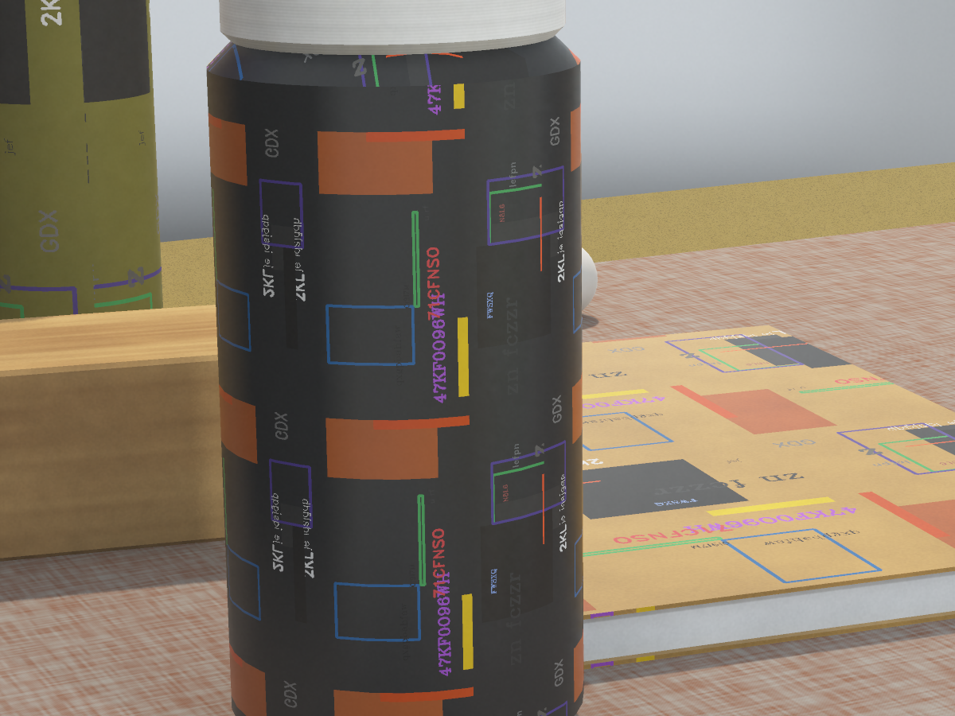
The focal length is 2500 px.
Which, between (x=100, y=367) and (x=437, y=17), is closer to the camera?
(x=437, y=17)

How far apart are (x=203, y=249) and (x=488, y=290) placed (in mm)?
4768

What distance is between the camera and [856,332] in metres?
0.834

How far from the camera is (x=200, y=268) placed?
498.3 cm

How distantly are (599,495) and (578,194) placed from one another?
0.157 m

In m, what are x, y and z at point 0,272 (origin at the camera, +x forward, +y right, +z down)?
(0.704, -0.134, -0.024)

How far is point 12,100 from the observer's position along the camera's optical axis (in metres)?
0.689

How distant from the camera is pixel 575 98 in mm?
463

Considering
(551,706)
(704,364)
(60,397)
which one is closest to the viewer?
(551,706)

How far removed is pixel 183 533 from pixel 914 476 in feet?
0.597

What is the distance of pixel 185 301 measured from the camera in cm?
467.6

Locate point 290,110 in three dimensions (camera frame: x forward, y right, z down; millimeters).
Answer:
(442, -33, -44)

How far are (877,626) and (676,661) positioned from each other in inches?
1.94

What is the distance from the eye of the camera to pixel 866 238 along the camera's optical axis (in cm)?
99.6

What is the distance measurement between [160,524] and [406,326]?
0.186 metres

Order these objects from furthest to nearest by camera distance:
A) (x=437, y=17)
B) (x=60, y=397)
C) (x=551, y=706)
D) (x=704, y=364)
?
1. (x=704, y=364)
2. (x=60, y=397)
3. (x=551, y=706)
4. (x=437, y=17)

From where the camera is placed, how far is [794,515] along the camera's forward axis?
59.3cm

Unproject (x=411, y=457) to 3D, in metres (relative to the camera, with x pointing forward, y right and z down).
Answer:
(0.452, -0.012, 0.018)

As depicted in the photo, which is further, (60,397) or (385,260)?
(60,397)

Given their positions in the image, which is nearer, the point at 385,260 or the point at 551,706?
the point at 385,260

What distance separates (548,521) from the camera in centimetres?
47.0

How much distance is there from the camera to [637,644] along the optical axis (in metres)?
0.535

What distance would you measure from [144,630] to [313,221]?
0.148 meters
